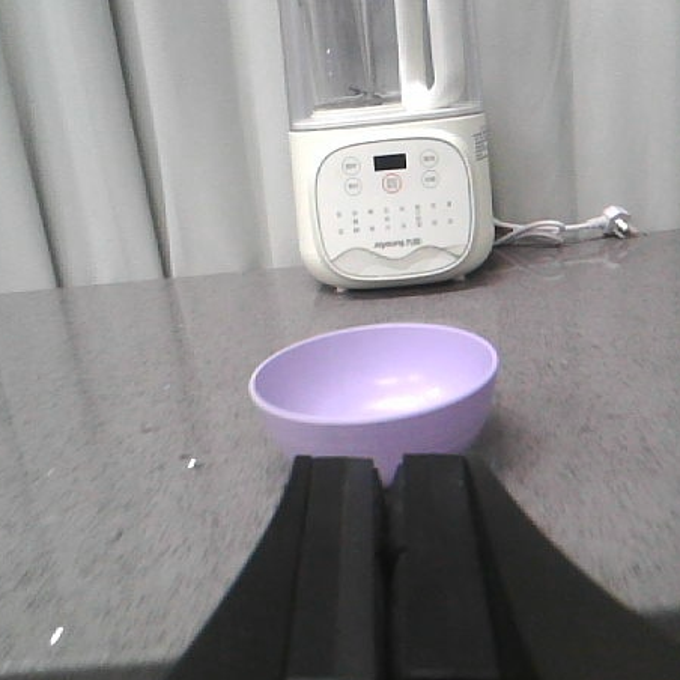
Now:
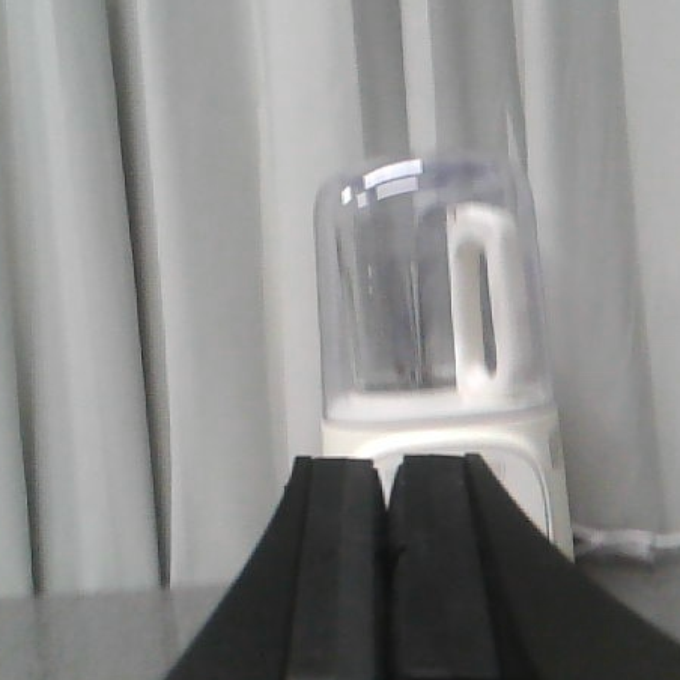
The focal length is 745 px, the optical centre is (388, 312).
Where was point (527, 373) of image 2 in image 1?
[459, 82]
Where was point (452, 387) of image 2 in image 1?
[397, 100]
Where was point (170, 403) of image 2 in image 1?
[156, 125]
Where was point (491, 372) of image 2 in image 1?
[429, 84]
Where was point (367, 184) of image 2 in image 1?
out of view
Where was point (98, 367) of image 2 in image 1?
[87, 92]
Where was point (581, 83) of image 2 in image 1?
out of view
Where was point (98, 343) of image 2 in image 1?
[85, 70]
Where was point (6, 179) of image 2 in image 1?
out of view
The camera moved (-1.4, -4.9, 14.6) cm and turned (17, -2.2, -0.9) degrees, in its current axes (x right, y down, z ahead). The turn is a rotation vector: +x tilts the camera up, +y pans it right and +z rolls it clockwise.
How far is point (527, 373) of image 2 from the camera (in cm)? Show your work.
Same point in image 1: (459, 82)
Lens distortion: small
Corrected for the turn = (459, 82) rotated by (-17, 2.2, 0.9) degrees = (486, 311)
Parallax in y = 311 − 373 = -62 px
Pixels from centre = 311 − 312 = -1 px
Depth = (focal length × move down − pixels from centre × move ahead) / parallax = (745 × (-4.9) − (-1) × 14.6) / (-62) = (-3650.5 − (-14.6)) / (-62) = -3635.9 / (-62) = 58.6 cm
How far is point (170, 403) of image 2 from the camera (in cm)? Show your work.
Same point in image 1: (156, 125)
Lens distortion: small
Corrected for the turn = (156, 125) rotated by (-17, 2.2, 0.9) degrees = (195, 347)
Parallax in y = 347 − 403 = -56 px
Pixels from centre = 347 − 312 = 35 px
Depth = (focal length × move down − pixels from centre × move ahead) / parallax = (745 × (-4.9) − 35 × 14.6) / (-56) = (-3650.5 − 511) / (-56) = -4161.5 / (-56) = 74.3 cm
